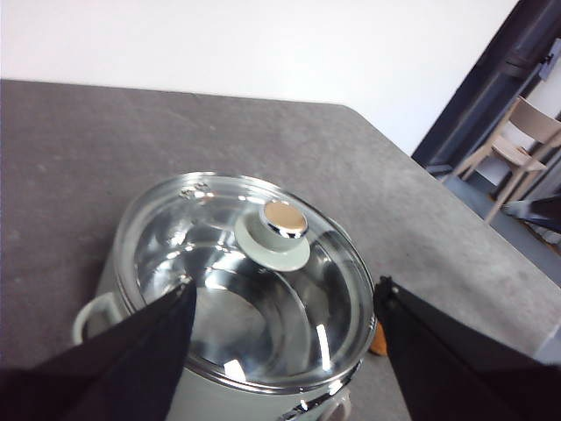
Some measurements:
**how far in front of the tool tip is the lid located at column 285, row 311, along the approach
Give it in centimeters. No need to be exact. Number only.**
27

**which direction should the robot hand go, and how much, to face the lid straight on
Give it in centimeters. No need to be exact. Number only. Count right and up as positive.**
(0, -20)

